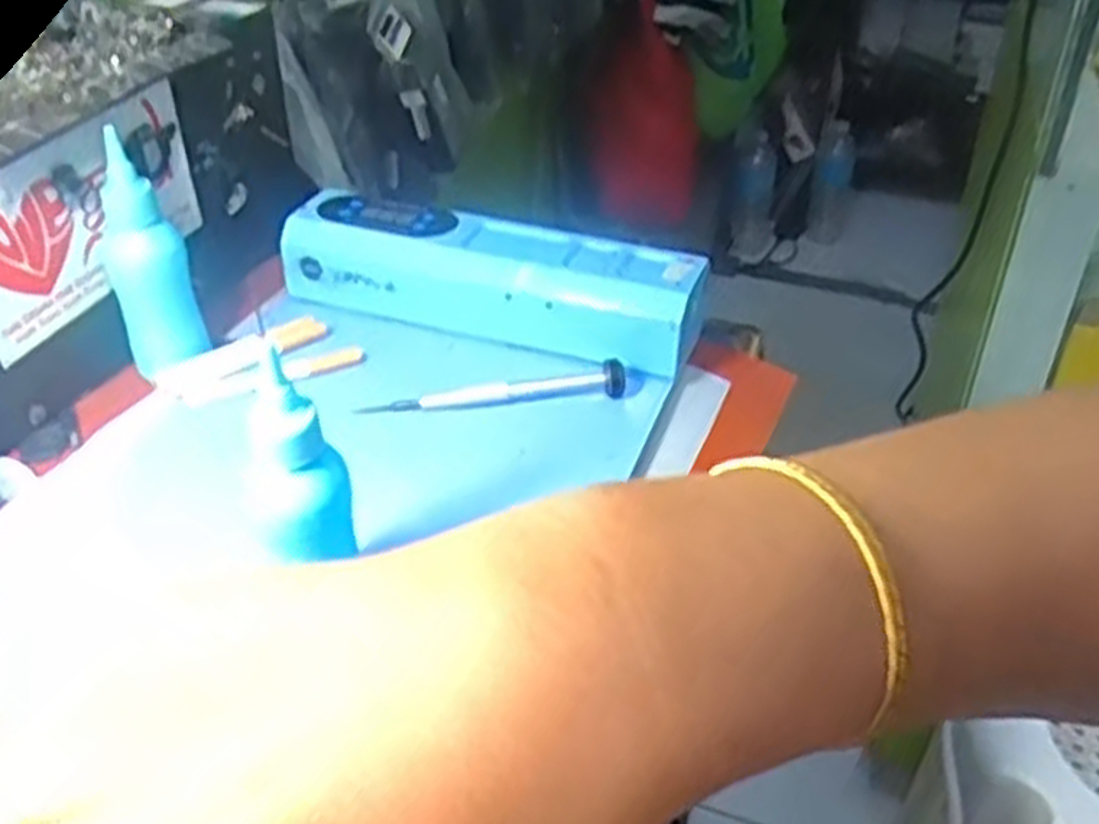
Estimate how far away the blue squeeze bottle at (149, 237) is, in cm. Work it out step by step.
Opposite edges: (104, 126), (180, 363)
Physical size ≈ 11.2 cm
Apparent size = √((180 − 104)² + (363 − 126)²) = 249 px
Focal length ≈ 1090 px
Depth = focal length × physical size / apparent size = 1090 × 11.2 / 249 = 49.0 cm
